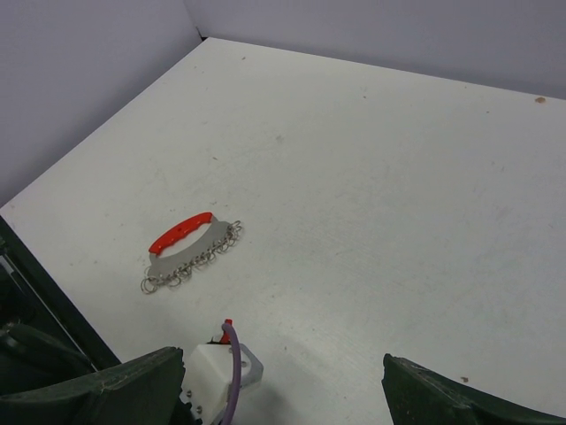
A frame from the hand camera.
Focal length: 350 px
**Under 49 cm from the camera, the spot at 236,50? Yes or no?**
no

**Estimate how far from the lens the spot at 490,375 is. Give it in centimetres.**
Close to 33.0 cm.

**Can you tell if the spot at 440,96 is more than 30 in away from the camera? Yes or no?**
no

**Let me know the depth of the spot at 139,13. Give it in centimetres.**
Depth: 76.0 cm.

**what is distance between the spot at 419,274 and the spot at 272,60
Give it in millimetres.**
Close to 525 mm.

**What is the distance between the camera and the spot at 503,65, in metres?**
Somewhere near 0.500 m.

